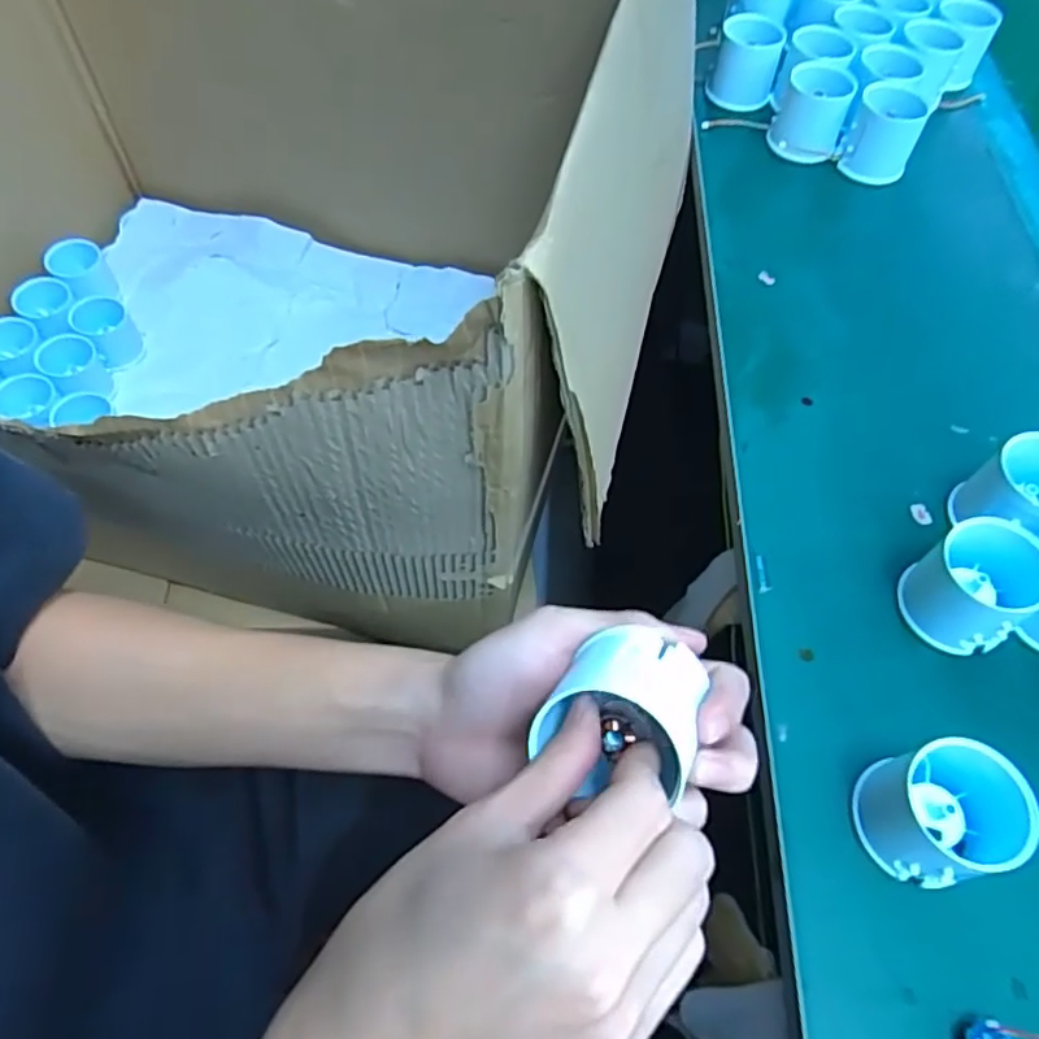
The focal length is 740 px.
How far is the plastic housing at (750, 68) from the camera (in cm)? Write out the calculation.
Opposite edges: (758, 13), (731, 112)
True span ≈ 8.8 cm
Span in pixels = sqrt((758 - 731)^2 + (112 - 13)^2) = 103 px
Distance = focal length * true span / span in pixels = 740 * 8.8 / 103 = 63.2 cm
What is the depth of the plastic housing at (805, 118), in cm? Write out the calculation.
Opposite edges: (832, 63), (793, 162)
True span ≈ 8.7 cm
Span in pixels = sqrt((832 - 793)^2 + (162 - 63)^2) = 106 px
Distance = focal length * true span / span in pixels = 740 * 8.7 / 106 = 60.7 cm
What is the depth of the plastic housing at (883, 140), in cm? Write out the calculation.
Opposite edges: (904, 84), (866, 185)
True span ≈ 8.5 cm
Span in pixels = sqrt((904 - 866)^2 + (185 - 84)^2) = 108 px
Distance = focal length * true span / span in pixels = 740 * 8.5 / 108 = 58.2 cm
